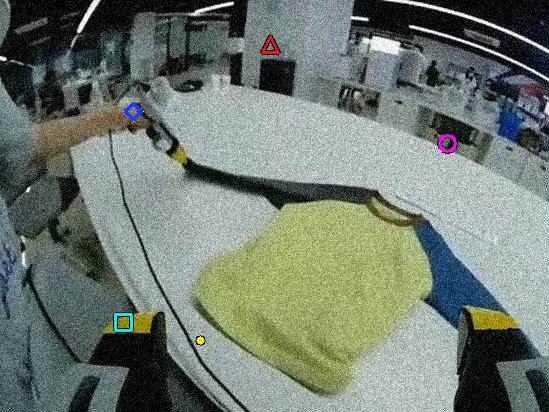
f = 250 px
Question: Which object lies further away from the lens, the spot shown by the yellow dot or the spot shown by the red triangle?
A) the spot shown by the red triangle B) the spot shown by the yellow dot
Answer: A)

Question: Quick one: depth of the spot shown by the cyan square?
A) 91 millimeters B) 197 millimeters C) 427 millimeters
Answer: A)

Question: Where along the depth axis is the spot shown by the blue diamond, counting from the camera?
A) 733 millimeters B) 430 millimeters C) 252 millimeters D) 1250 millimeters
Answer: B)

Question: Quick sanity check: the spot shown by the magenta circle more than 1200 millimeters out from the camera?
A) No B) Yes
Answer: B)

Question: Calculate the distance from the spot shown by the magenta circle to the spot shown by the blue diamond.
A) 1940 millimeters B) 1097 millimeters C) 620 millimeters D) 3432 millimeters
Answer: D)

